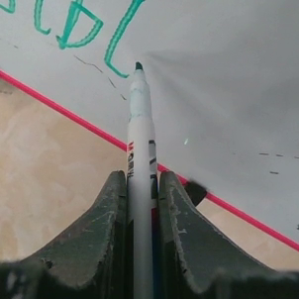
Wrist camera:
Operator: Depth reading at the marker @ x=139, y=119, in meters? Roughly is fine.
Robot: 0.15 m.
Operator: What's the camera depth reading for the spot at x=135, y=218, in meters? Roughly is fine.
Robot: 0.10 m.
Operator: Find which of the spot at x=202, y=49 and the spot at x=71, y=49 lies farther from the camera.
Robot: The spot at x=71, y=49.
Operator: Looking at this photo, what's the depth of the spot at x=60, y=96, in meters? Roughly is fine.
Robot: 0.25 m.
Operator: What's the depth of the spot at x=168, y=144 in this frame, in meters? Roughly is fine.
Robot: 0.24 m.
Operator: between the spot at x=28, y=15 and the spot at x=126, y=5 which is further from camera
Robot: The spot at x=28, y=15.
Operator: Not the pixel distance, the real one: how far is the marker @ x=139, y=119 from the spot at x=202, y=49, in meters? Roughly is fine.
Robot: 0.04 m.
